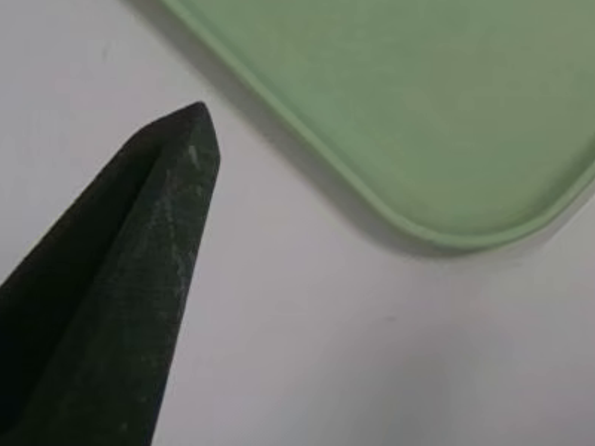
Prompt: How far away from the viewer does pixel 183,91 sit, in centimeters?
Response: 27.1 centimeters.

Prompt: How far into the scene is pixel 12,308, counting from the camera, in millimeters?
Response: 92 millimeters.

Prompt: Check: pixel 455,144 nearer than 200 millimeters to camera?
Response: Nope.

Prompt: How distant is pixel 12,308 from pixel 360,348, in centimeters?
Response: 16.9 centimeters.

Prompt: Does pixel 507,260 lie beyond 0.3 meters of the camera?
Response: Nope.

